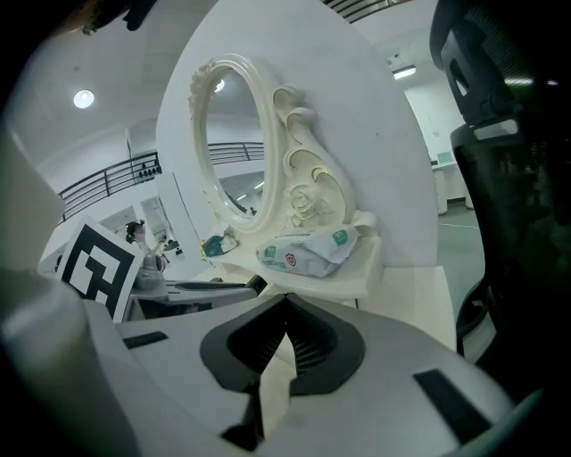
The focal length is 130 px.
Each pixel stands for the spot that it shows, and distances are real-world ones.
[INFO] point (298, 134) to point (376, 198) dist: 0.188 meters.
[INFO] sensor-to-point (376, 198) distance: 0.220 meters.
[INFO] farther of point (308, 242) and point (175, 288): Point (308, 242).
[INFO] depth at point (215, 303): 0.109 meters.
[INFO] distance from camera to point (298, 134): 0.224 meters.
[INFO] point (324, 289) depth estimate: 0.155 meters.
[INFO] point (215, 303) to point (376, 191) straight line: 0.289 meters.
